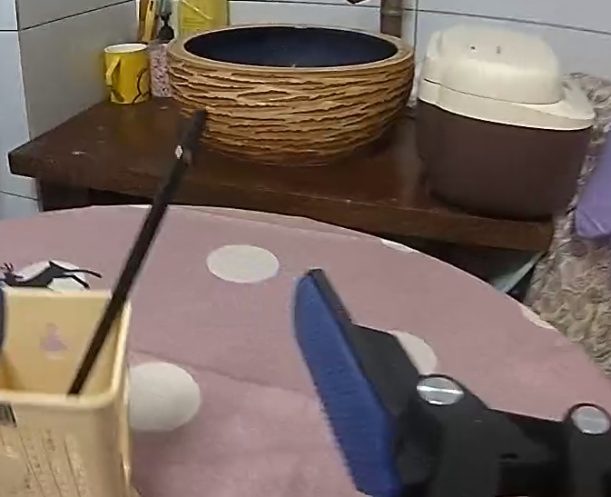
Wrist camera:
Q: Find the distance between the surface at [255, 137] and the camera. Answer in inches. Digits only.
A: 28.6
Q: Is the surface at [159, 380] in excess of 7 in from the lens? True or false?
A: true
Q: Find the depth of the surface at [402, 70]. Answer in inches. Digits only.
A: 29.2
Q: What is the depth value of the surface at [305, 255] in inches? Digits only.
A: 22.8
Q: Depth to the surface at [242, 193], please. Answer in inches. Digits only.
A: 27.8
